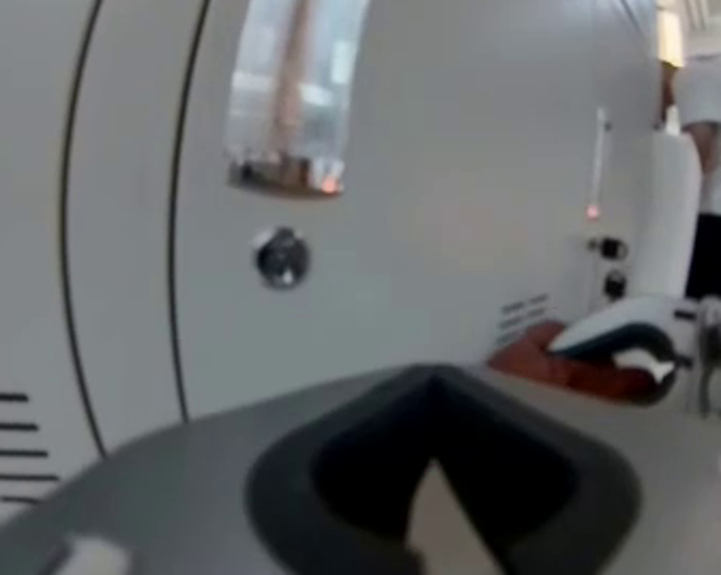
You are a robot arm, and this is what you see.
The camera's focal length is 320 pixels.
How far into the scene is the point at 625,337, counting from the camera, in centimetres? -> 18
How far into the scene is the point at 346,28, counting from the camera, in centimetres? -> 10
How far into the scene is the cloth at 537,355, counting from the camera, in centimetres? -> 18
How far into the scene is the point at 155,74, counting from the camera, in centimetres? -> 8
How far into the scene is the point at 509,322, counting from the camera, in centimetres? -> 21
